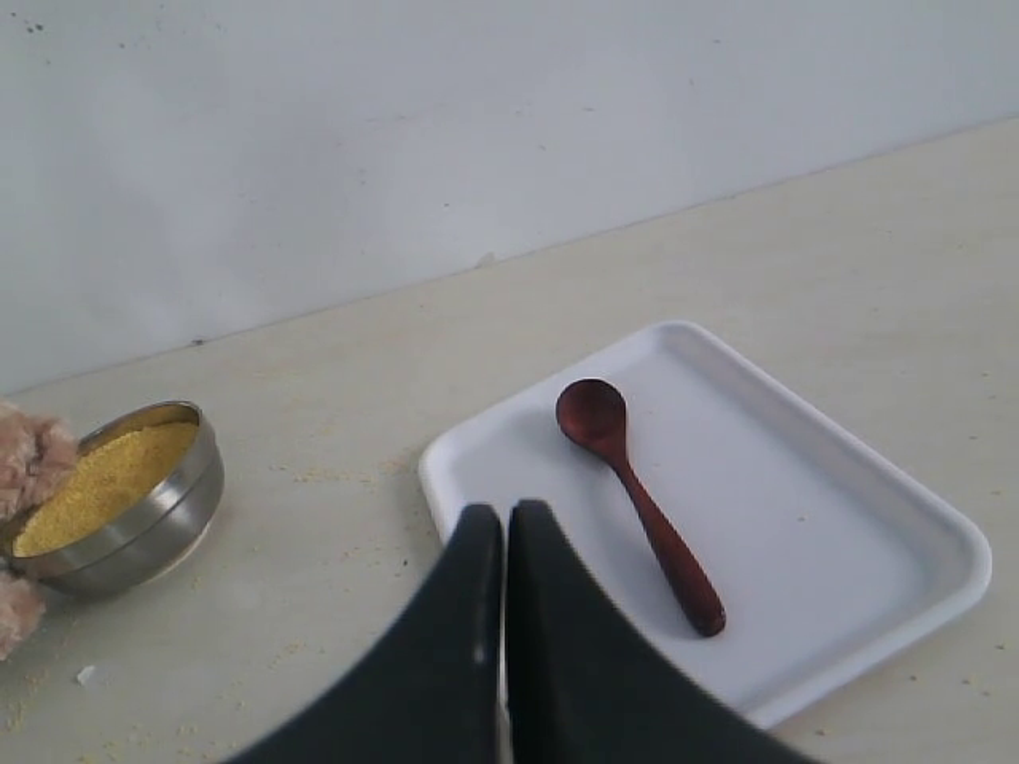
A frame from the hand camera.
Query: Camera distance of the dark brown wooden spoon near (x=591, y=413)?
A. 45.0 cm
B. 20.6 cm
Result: A.
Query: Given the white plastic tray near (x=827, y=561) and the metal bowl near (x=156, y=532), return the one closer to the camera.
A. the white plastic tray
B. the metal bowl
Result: A.
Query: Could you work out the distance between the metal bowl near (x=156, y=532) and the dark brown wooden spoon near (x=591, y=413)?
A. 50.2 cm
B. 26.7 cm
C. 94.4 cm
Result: B.
